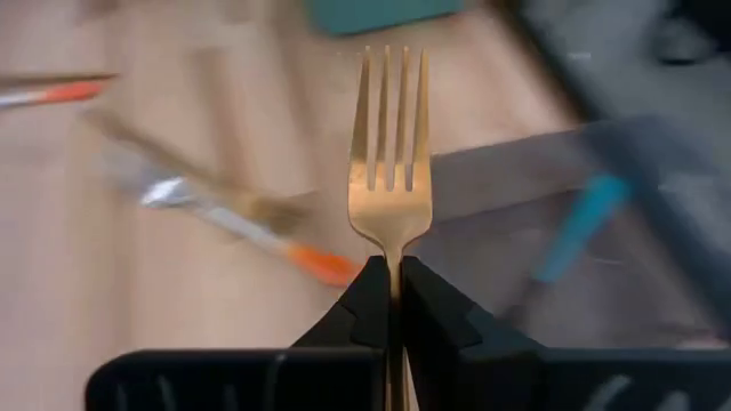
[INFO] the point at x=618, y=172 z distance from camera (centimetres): 31
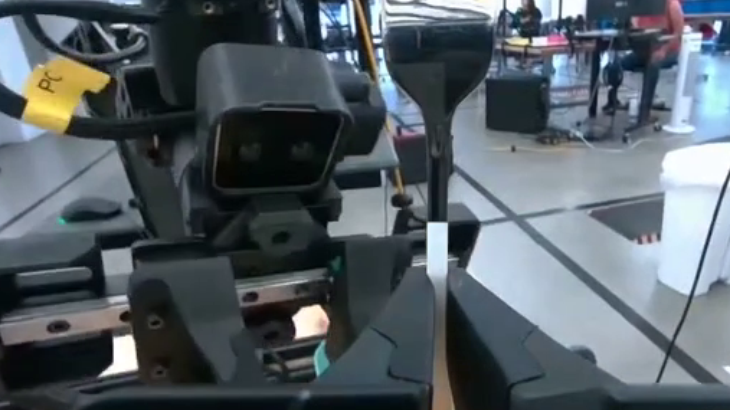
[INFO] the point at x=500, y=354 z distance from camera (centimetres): 7
